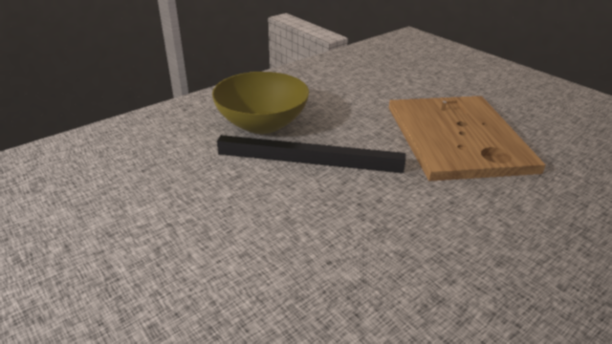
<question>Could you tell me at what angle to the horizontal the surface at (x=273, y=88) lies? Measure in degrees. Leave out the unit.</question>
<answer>57</answer>
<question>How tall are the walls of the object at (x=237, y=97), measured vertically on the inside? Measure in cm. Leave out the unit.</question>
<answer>5.0</answer>
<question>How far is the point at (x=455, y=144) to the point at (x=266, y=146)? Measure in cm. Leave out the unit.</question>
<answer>25.3</answer>
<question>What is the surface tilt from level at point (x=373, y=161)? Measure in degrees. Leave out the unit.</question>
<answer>89</answer>
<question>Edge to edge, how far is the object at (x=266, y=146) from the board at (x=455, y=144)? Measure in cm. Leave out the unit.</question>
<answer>2.2</answer>
